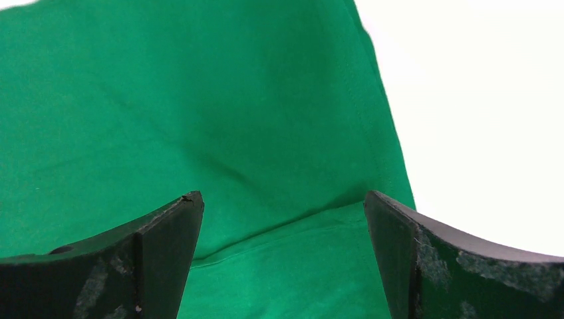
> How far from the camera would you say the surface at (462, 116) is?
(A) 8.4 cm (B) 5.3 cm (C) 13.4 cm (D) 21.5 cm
(D) 21.5 cm
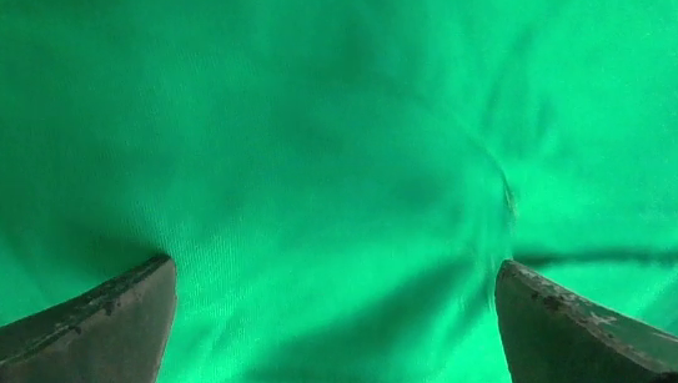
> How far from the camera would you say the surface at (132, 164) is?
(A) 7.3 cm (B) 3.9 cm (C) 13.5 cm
(C) 13.5 cm
